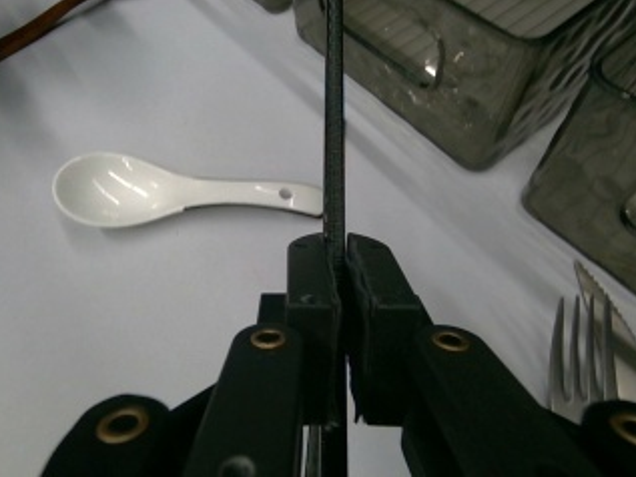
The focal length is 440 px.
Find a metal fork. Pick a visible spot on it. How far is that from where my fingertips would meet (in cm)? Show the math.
Where the fingertips would meet: at (325, 262), depth ≈ 11.2 cm
Metal fork: at (576, 391), depth ≈ 16.3 cm
Ahead = object depth - fingertip depth = 16.3 - 11.2 = 5.1 cm
Right of the fingertips ≈ 9.9 cm
Down from the fingertips ≈ 5.2 cm
Distance = √(ahead² + right² + down²) = √(5.1² + 9.9² + 5.2²) = 12.3 cm
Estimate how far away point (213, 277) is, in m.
0.206
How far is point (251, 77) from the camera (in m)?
0.264
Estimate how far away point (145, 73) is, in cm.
28.0
